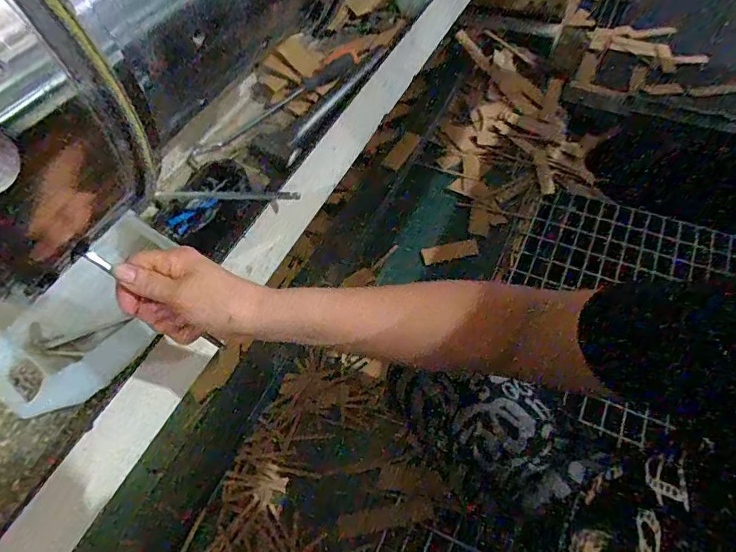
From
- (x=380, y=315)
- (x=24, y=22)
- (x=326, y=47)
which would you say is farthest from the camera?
(x=326, y=47)

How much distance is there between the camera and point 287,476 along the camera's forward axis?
845 mm

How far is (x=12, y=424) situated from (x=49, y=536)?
124 millimetres

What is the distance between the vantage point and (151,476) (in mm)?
818

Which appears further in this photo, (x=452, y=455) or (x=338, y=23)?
(x=338, y=23)

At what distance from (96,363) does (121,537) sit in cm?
44.9

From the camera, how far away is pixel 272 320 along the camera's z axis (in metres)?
0.370

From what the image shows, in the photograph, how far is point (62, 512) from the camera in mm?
476

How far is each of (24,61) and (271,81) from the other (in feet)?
1.921

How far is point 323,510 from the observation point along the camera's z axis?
0.818 metres

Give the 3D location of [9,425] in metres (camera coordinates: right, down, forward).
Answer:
(-0.383, 0.160, 0.504)

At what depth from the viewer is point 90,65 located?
270 millimetres

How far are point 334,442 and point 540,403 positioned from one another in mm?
429

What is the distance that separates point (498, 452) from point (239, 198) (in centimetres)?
45.4

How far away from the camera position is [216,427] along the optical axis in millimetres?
870

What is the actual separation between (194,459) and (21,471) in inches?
15.44

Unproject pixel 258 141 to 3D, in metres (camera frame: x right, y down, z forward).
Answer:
(-0.164, -0.202, 0.705)

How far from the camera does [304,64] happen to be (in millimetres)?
808

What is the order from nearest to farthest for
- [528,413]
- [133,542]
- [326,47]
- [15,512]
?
[15,512] < [528,413] < [133,542] < [326,47]

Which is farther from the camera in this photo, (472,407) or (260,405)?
(260,405)

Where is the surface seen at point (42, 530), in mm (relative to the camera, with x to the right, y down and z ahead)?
(-321, 251, 465)

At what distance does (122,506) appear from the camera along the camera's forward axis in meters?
0.793

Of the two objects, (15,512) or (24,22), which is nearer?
(24,22)
